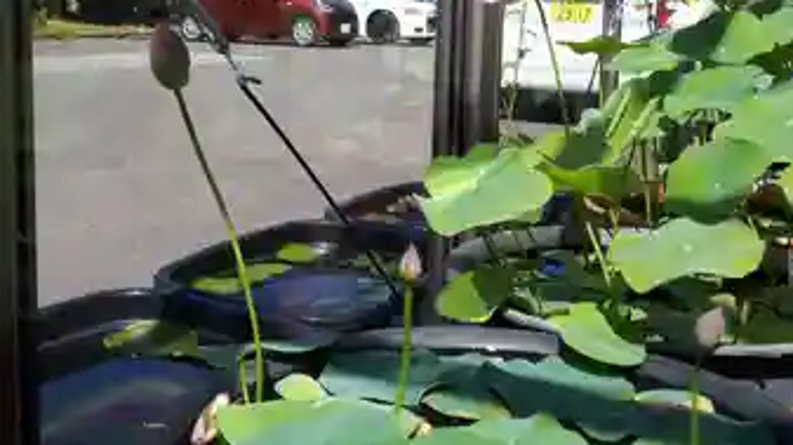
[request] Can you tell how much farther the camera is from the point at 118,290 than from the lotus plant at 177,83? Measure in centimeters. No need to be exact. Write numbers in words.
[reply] Twenty-five centimetres.
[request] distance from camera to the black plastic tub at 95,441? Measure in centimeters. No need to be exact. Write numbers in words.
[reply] One hundred seventy-six centimetres.
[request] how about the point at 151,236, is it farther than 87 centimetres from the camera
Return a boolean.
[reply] True
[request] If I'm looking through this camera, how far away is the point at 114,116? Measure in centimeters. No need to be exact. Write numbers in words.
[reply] One hundred eighty-one centimetres.
